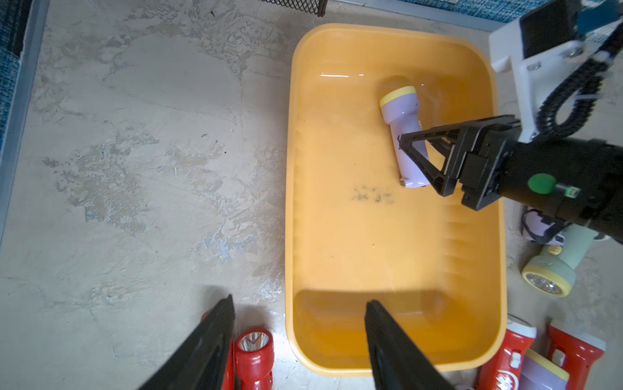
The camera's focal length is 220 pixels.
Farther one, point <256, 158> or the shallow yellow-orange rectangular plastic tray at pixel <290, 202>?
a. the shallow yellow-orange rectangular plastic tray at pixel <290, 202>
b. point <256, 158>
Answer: b
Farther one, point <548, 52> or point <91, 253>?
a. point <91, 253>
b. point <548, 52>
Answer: a
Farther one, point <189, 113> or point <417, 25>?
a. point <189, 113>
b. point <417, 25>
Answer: b
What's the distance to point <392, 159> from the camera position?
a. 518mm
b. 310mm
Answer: b
